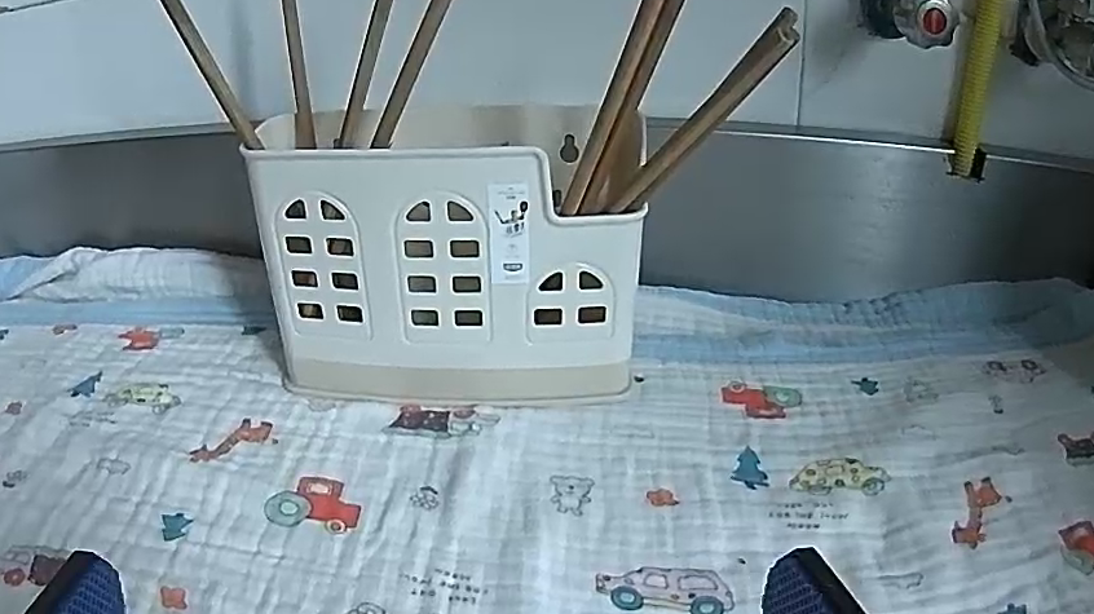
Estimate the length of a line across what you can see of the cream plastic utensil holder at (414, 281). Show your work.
True span ≈ 18.7 cm
Opposite edges: (266, 264), (638, 248)
Apparent span = √((638 − 266)² + (264 − 248)²) = 372 px
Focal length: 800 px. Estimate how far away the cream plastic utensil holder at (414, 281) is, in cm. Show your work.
Distance from the camera = focal length × true span / apparent span = 800 × 18.7 / 372 = 40.2 cm
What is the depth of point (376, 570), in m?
0.32
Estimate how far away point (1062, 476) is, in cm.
31.9
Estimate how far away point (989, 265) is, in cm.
46.4
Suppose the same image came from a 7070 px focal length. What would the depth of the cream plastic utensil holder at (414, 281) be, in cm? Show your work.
Distance from the camera = focal length × true span / apparent span = 7070 × 18.7 / 372 = 355.4 cm
